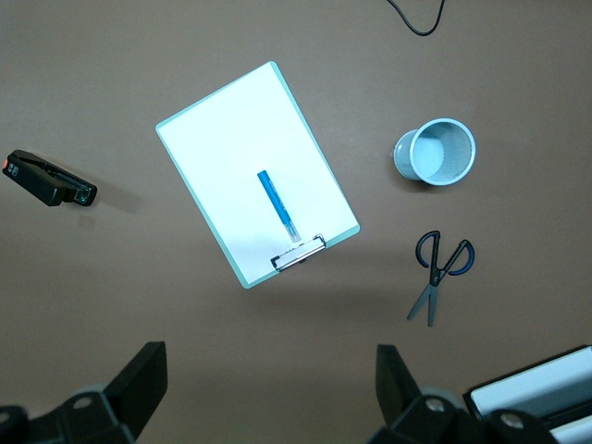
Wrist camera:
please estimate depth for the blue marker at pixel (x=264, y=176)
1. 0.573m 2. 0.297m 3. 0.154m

1.

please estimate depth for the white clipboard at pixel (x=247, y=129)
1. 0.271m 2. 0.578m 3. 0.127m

2.

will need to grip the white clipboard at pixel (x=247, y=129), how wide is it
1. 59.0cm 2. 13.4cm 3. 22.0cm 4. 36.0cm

3.

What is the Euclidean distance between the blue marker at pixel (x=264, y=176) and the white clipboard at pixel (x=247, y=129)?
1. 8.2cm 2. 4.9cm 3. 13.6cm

1.

